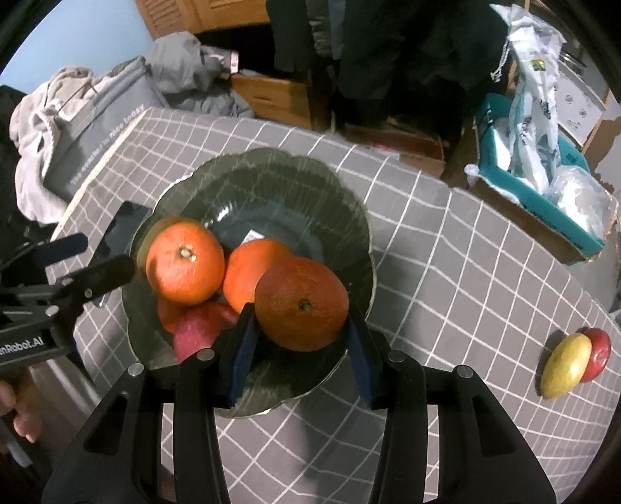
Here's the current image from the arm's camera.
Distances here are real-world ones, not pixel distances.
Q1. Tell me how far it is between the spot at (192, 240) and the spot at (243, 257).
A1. approximately 1.6 inches

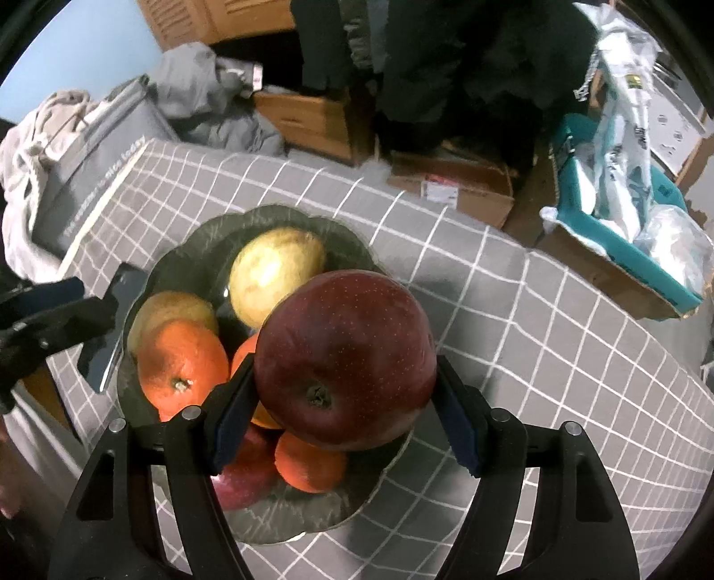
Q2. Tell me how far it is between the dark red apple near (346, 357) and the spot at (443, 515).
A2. approximately 6.2 inches

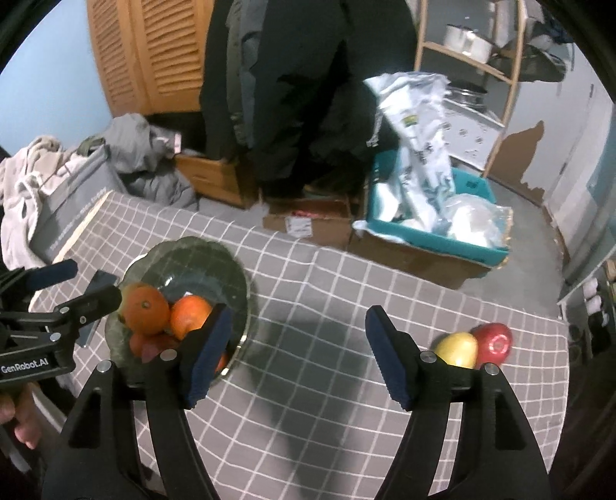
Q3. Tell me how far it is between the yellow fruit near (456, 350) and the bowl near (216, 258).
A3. approximately 13.7 inches

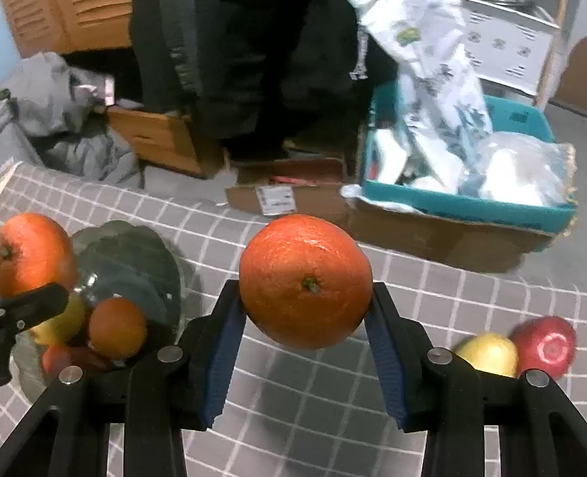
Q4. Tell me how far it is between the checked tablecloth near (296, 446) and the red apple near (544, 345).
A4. approximately 9.4 inches

